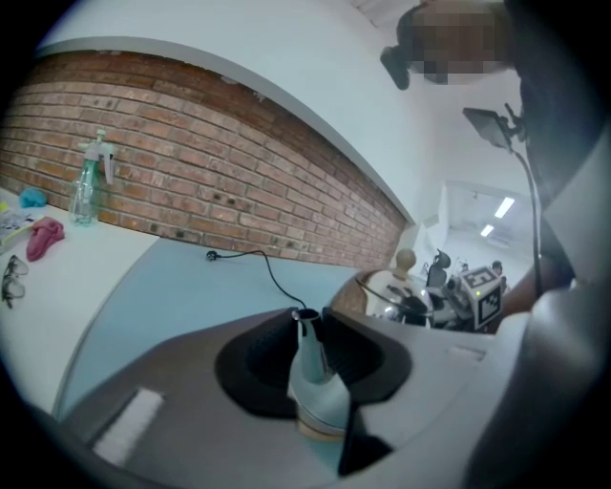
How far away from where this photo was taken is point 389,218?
50.54 inches

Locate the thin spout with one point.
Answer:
(314, 378)

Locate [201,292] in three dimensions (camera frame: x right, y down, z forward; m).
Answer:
(-0.243, 0.115, 0.288)

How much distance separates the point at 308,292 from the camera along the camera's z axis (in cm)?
49.8

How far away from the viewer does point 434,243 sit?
3.065m

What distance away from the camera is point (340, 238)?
946 mm

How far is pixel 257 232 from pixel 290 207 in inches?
7.69

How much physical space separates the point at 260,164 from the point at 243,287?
0.470 metres

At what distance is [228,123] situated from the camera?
409 millimetres

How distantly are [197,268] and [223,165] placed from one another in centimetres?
37.8

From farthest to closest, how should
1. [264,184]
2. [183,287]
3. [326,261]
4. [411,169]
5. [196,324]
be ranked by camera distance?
1. [411,169]
2. [326,261]
3. [264,184]
4. [183,287]
5. [196,324]

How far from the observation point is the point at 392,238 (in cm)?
146.5

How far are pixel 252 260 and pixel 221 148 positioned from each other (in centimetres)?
45.3

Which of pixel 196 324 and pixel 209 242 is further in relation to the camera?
pixel 209 242

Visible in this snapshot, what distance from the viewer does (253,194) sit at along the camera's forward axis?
0.560 meters

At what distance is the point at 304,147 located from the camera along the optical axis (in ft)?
1.992

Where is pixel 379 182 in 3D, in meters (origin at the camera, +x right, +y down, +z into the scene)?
(0.502, -0.413, 0.877)

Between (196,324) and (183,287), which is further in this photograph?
(183,287)
